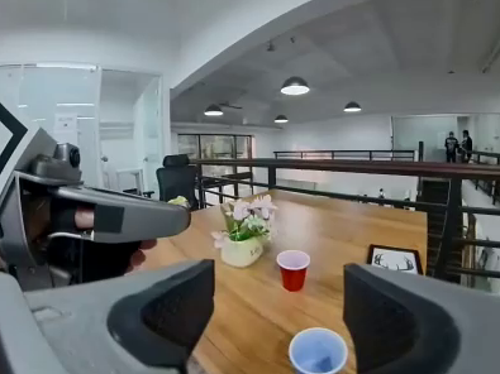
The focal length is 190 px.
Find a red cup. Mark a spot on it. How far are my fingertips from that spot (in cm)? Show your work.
Where the fingertips would meet: pixel (261, 260), depth ≈ 10.7 cm
Red cup: pixel (295, 269), depth ≈ 38.1 cm
Ahead = object depth - fingertip depth = 38.1 - 10.7 = 27.4 cm
Right of the fingertips ≈ 5.5 cm
Down from the fingertips ≈ 16.0 cm
Total distance = √(ahead² + right² + down²) = √(27.4² + 5.5² + 16.0²) = 32.2 cm
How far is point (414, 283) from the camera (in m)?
0.056
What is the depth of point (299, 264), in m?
0.430
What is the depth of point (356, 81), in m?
5.406
